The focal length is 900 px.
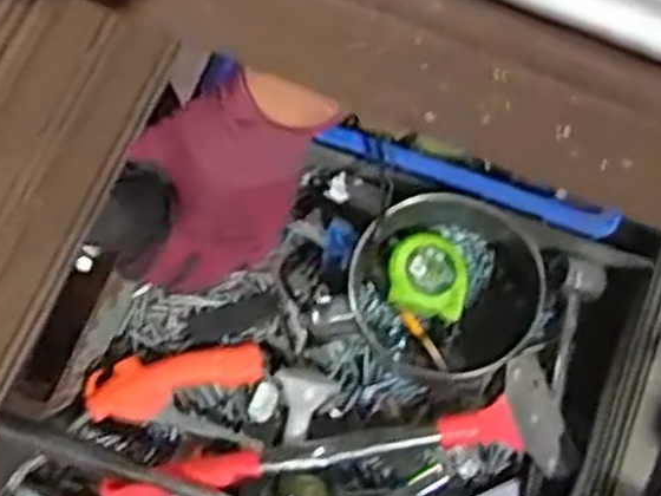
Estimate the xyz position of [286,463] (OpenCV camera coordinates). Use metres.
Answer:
(-0.034, 0.168, 0.704)

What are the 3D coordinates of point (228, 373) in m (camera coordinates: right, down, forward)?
(-0.083, 0.103, 0.743)

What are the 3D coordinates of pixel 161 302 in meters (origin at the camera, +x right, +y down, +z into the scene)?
(-0.143, 0.047, 0.773)

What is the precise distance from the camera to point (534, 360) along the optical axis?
2.409ft

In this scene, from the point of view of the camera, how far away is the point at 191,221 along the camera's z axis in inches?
22.55

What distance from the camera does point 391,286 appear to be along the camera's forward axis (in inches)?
28.17

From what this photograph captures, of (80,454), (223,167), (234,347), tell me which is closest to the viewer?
(223,167)

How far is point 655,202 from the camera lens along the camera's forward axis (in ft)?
0.727

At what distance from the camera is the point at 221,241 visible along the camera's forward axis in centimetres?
59.1

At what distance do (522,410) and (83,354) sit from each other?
351mm

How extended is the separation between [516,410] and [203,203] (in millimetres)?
316

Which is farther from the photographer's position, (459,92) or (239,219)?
(239,219)

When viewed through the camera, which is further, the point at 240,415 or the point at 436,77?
the point at 240,415

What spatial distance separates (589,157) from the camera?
0.735 ft

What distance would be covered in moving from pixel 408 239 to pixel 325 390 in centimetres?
13.8

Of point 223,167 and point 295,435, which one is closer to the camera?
point 223,167

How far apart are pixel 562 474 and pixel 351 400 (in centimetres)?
18.0

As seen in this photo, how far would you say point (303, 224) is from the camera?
2.452 ft

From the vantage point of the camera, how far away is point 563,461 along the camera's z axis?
27.46 inches

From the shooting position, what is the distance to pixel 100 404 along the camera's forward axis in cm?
70.6

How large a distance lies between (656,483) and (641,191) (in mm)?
1078

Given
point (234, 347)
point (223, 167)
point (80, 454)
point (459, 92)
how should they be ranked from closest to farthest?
1. point (459, 92)
2. point (223, 167)
3. point (80, 454)
4. point (234, 347)

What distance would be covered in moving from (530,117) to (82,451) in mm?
545
